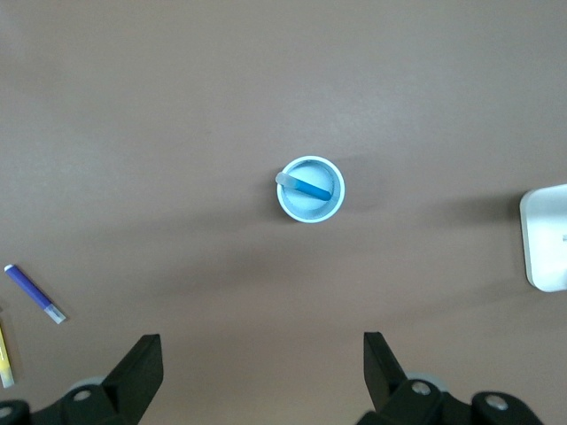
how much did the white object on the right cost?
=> can't tell from a photo
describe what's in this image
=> A top-down view of a plain greyish-tan surface with a small light blue round container holding a blue marker, a purple-blue and a yellow marker at the left, part of a white rounded object at the right, and two black gripper fingers at the bottom.
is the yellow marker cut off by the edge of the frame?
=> yes, at the left edge
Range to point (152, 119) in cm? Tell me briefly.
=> Its depth is about 54.7 cm.
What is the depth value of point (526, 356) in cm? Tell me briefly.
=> Maybe 58.3 cm.
